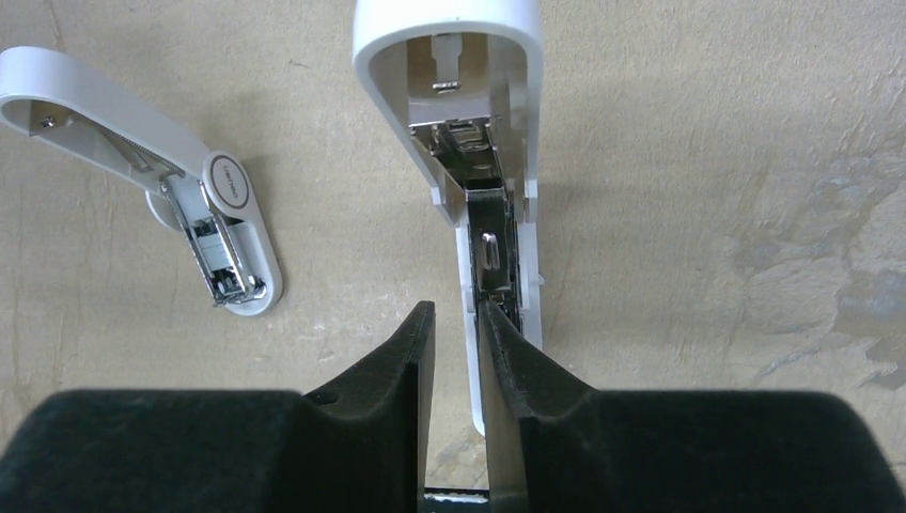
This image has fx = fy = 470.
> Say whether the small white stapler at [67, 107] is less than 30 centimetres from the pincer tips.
yes
